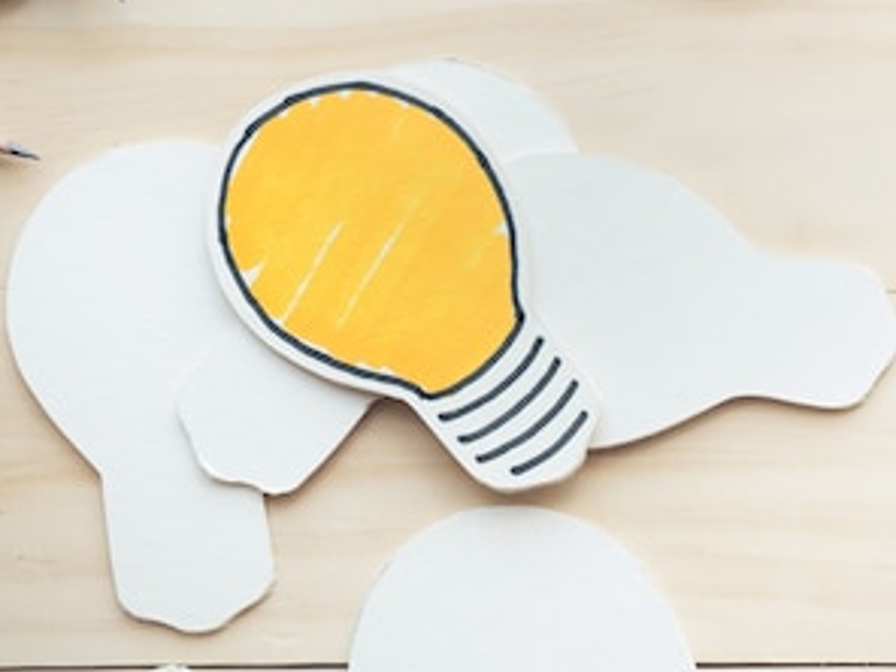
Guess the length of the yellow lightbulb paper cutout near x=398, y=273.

That's around 80 mm.

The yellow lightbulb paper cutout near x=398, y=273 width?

Just about 45 mm.

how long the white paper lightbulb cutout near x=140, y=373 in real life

That's around 79 mm.

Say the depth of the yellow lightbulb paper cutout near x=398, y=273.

Depth: 451 mm.

